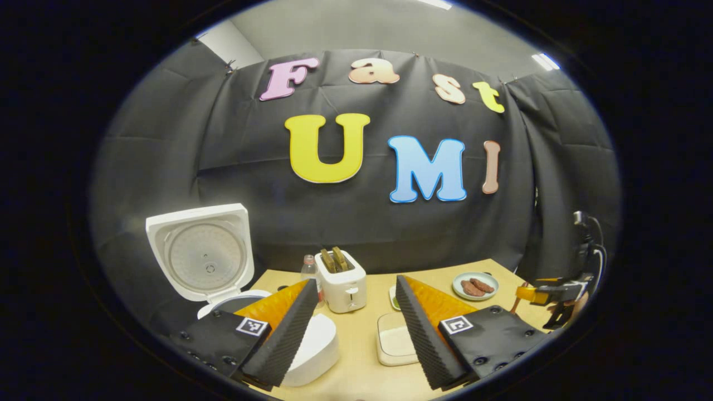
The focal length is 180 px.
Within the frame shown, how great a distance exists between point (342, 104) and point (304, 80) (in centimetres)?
26.8

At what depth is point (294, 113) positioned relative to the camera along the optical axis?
25.52 inches

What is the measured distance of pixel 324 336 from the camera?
0.761ft

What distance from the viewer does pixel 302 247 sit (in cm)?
75.0

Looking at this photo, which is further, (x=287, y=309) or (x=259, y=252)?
(x=259, y=252)

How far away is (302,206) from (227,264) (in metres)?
0.437

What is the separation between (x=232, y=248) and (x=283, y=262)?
0.471 metres

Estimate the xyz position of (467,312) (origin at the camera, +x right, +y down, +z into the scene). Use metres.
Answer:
(0.066, 0.072, 0.071)

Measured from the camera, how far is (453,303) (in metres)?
0.086

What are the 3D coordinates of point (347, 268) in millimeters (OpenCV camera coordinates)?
(-31, 241, 555)

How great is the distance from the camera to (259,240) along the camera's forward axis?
72.1 cm

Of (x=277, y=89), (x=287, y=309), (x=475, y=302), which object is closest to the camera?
(x=287, y=309)

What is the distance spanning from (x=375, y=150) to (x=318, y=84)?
46.7cm

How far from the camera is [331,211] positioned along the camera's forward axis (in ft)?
2.425

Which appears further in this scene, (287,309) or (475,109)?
(475,109)

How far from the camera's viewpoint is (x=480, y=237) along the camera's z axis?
0.757 m

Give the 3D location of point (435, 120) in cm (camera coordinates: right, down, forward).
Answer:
(36.4, -44.6, 67.5)

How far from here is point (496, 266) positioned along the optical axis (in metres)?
0.683

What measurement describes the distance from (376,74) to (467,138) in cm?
56.5

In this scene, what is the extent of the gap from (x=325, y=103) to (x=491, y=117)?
86.9 centimetres

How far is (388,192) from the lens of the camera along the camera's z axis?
74.2cm

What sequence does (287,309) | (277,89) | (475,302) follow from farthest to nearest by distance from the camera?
1. (277,89)
2. (475,302)
3. (287,309)

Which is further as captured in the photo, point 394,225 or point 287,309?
point 394,225
